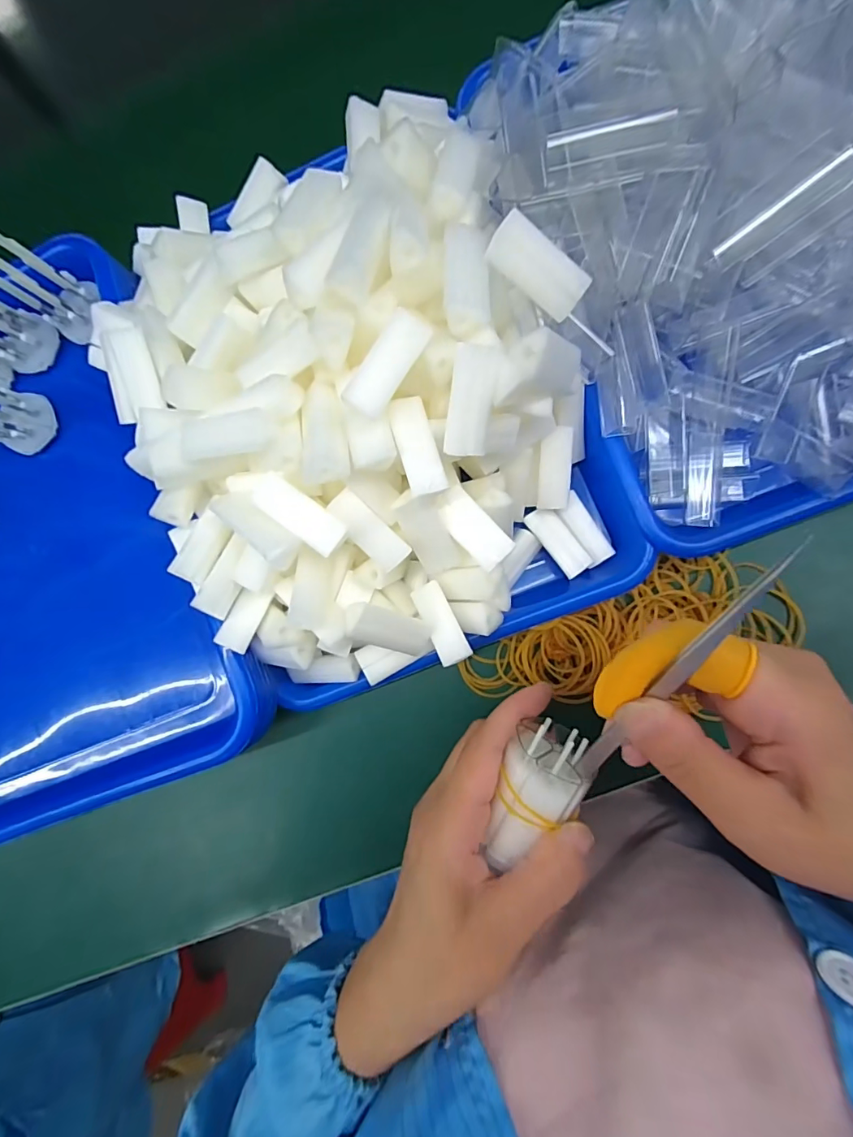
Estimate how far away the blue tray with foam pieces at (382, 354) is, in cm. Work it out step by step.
Endpoints: (185, 198), (451, 665)
Physical size ~ 28.7 cm
Apparent size = sqrt((451 - 185)**2 + (665 - 198)**2) = 537 px
Focal length ~ 470 px
Depth = focal length * physical size / apparent size = 470 * 28.7 / 537 = 25.1 cm
